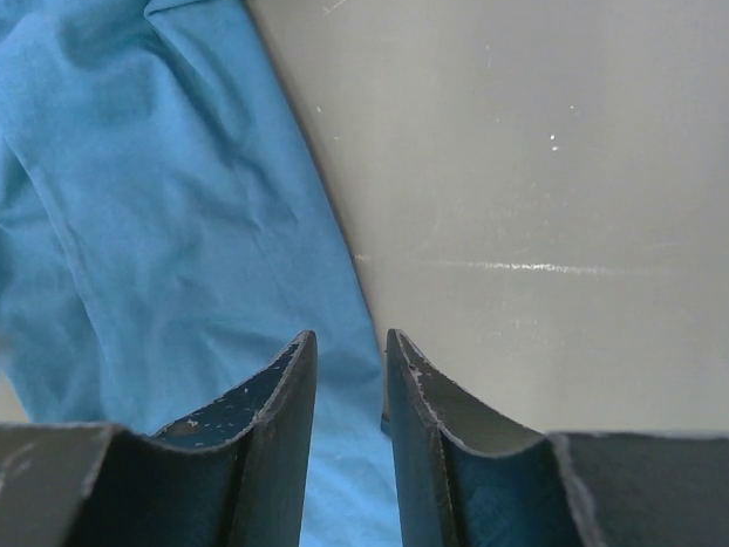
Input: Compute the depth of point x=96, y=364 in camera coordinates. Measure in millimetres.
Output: 247 millimetres.
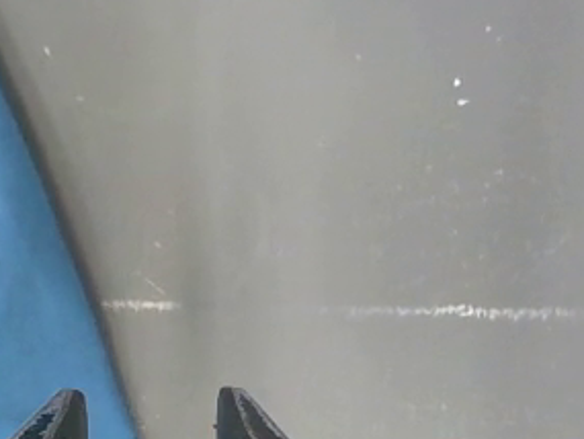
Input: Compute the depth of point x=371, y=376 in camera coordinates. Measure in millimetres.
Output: 226 millimetres.
